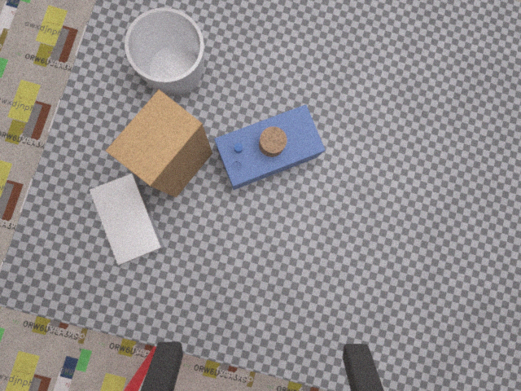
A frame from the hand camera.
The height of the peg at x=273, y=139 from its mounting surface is 3cm.
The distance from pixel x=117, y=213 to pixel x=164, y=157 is 18cm.
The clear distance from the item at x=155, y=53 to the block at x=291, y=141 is 9cm.
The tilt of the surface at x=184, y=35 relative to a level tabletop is 81 degrees.
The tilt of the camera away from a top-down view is 6 degrees.
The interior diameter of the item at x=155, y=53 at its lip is 10cm.
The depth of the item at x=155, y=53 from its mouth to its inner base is 7cm.
